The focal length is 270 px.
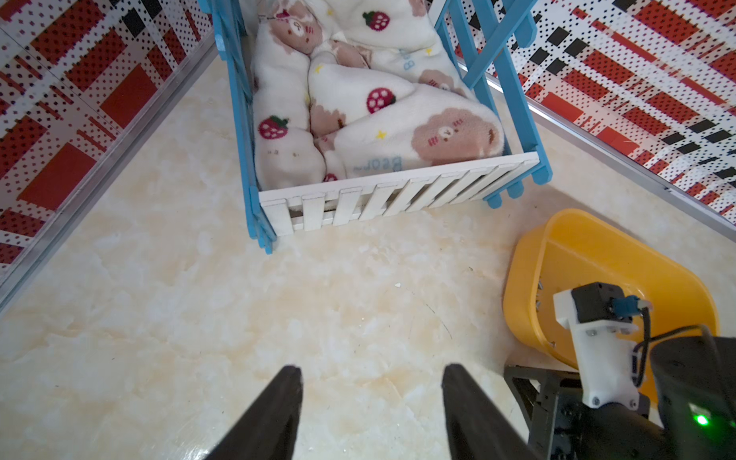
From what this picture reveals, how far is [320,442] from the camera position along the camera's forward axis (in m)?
0.27

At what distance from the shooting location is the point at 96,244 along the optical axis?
10.54 inches

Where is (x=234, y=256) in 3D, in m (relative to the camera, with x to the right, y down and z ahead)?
(-0.144, 0.027, 0.290)

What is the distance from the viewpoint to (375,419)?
0.922 ft

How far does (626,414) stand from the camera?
202mm

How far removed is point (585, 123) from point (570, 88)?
7.3 cm

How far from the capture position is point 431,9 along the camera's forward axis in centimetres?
37.8

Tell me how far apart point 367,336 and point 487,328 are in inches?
5.90

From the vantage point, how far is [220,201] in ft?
0.98

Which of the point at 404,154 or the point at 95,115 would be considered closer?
the point at 404,154

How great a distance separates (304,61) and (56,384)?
38.1 cm

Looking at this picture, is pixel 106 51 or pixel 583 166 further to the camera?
pixel 583 166

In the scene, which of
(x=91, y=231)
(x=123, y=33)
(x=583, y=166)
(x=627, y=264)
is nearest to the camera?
(x=91, y=231)

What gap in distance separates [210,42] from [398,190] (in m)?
0.36

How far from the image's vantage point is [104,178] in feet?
1.07

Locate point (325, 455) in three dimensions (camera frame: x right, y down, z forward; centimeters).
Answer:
(-4.2, 20.9, 26.5)

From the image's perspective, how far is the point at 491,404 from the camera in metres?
0.07
